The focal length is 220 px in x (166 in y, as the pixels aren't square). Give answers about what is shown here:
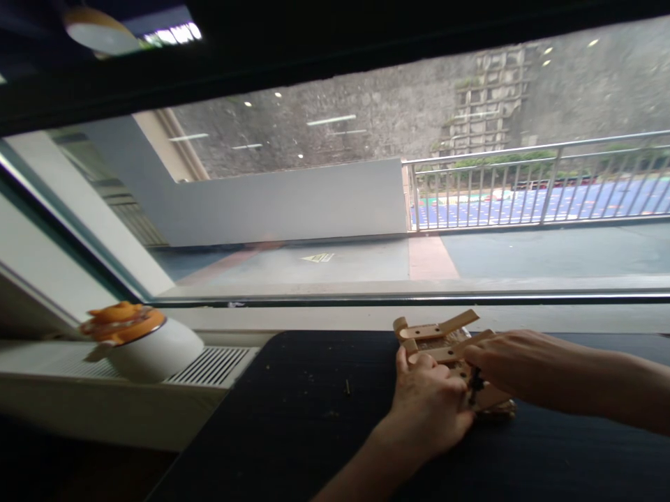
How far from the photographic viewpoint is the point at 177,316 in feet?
2.461

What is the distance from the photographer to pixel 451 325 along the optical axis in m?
0.368

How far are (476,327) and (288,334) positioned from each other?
1.379 ft

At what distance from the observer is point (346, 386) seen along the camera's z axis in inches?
14.51

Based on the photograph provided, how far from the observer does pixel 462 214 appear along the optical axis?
98.79 inches

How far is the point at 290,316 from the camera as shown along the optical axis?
604mm

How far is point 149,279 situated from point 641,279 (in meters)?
1.540

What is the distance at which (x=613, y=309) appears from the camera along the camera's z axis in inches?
14.16

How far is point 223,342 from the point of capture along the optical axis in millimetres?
569

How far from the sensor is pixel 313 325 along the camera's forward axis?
548 mm

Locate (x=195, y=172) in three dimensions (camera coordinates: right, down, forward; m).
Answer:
(-1.831, -1.409, 3.358)

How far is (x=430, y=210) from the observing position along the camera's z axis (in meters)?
2.615

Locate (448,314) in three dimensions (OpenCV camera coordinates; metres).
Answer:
(0.277, 0.207, 0.491)

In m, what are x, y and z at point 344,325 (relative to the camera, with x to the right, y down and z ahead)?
(0.026, 0.234, 0.527)

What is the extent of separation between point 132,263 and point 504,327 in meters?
1.179
